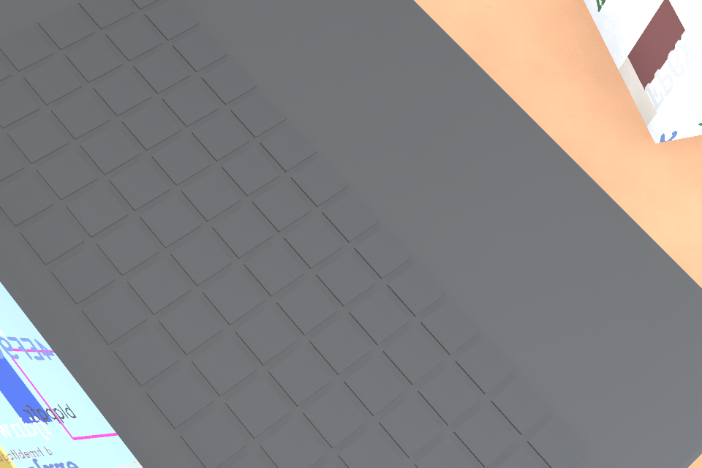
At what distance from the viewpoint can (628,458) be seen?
1.263 ft

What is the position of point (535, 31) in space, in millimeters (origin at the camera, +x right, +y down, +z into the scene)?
(84, -92, 490)

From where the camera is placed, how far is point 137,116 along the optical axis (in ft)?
1.364

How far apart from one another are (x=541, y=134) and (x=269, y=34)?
0.121m

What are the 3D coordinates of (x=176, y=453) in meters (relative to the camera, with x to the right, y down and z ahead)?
(-0.058, 0.073, 0.357)

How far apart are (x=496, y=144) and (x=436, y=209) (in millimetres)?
43

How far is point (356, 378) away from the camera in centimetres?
38.0

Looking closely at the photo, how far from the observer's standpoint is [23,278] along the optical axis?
1.236ft

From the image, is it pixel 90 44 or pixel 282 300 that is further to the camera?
pixel 90 44

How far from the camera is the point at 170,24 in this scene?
0.439m

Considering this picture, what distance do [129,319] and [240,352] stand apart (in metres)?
0.041

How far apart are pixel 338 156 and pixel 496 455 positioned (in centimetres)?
13.1

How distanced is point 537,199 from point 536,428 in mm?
97

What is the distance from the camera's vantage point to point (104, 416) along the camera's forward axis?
352 mm

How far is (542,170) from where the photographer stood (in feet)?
1.439

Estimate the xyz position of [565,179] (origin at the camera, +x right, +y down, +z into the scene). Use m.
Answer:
(0.088, -0.022, 0.439)

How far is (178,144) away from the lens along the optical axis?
0.413 meters

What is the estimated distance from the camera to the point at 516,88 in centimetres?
47.2

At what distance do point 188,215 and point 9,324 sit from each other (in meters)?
0.081
